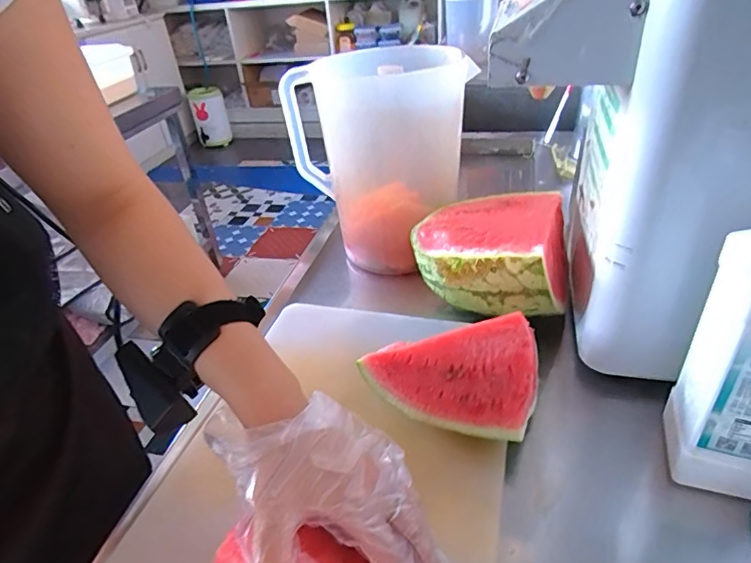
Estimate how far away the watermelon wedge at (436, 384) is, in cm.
43.5
